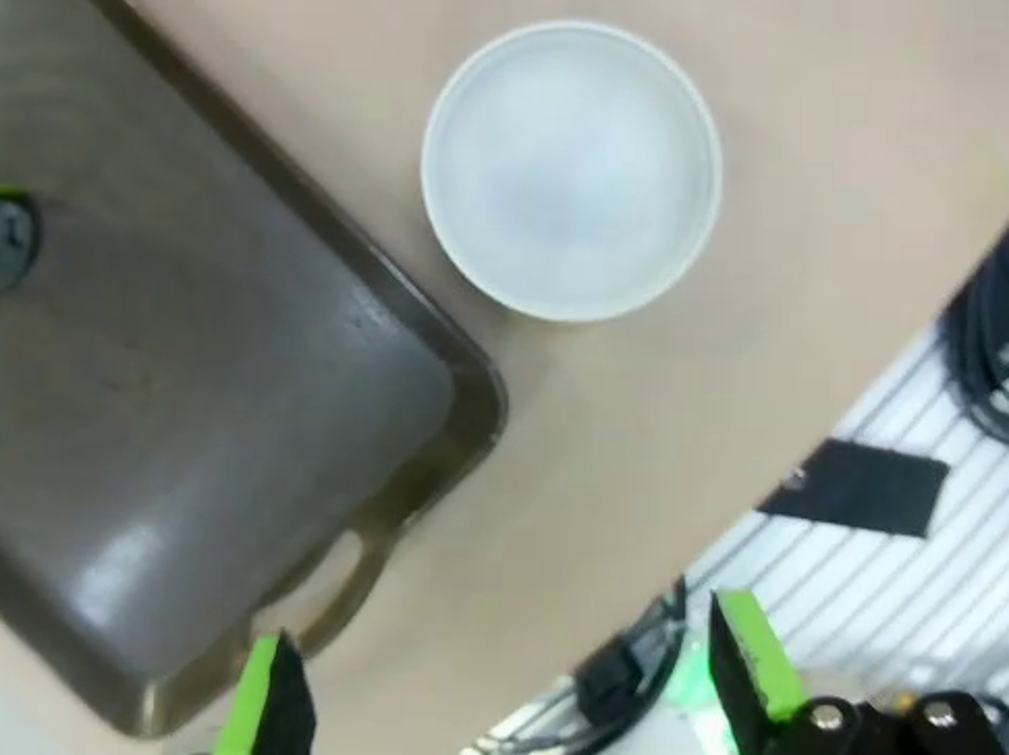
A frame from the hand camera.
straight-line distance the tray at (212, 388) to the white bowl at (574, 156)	0.191 m
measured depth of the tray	0.327 m
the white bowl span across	0.120 m
